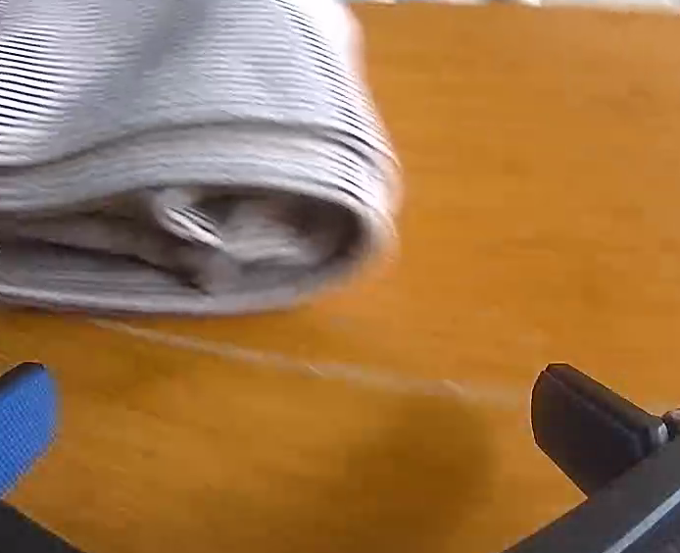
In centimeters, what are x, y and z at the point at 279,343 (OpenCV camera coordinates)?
(-1.7, 2.0, 21.0)

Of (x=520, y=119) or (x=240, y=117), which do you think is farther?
(x=520, y=119)

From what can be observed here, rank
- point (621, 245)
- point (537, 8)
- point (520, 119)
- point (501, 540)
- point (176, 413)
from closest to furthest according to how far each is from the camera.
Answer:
point (501, 540), point (176, 413), point (621, 245), point (520, 119), point (537, 8)

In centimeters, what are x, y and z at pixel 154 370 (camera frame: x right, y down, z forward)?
(-5.4, 2.8, 20.9)

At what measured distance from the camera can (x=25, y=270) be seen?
0.23 m

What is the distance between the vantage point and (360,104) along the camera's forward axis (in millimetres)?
219

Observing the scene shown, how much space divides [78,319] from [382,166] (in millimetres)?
110

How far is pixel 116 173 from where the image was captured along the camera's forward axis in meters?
0.20

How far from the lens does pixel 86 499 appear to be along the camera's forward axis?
0.17 m

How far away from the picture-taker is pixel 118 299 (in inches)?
8.80

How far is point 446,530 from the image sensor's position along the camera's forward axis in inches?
6.22

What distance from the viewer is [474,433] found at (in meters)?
0.18

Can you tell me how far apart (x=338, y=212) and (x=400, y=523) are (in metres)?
0.09

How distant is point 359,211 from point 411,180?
0.235 ft

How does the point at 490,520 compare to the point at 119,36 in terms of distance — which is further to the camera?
the point at 119,36

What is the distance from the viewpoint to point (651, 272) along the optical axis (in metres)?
0.21

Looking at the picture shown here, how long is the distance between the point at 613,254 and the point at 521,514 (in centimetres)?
9.6

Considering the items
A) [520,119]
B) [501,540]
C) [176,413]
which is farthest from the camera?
[520,119]

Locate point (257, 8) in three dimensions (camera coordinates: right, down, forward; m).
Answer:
(-0.028, -0.092, 0.239)

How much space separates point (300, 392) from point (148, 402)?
4.3 cm

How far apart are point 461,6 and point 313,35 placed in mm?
180

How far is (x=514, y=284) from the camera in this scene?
216mm
